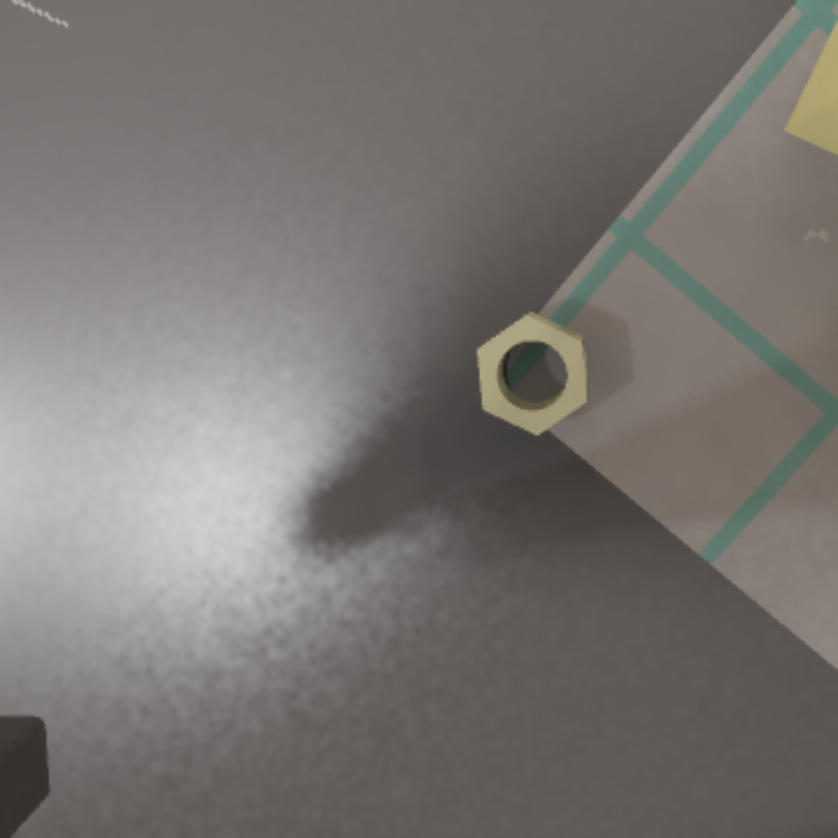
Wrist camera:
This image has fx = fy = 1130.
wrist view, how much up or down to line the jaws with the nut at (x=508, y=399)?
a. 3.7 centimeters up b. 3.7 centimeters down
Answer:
a
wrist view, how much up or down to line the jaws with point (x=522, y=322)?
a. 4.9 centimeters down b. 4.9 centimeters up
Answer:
b
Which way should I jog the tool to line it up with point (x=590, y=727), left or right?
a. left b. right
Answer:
b
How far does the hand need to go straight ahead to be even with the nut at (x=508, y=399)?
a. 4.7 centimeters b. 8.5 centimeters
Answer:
a
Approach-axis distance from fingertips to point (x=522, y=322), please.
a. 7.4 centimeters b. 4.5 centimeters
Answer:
b
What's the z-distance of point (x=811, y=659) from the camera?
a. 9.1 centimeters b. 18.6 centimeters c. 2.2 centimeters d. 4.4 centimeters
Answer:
b
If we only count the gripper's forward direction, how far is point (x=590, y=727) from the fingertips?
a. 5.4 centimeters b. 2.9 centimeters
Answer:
a
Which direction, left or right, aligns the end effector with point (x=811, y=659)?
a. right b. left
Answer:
a
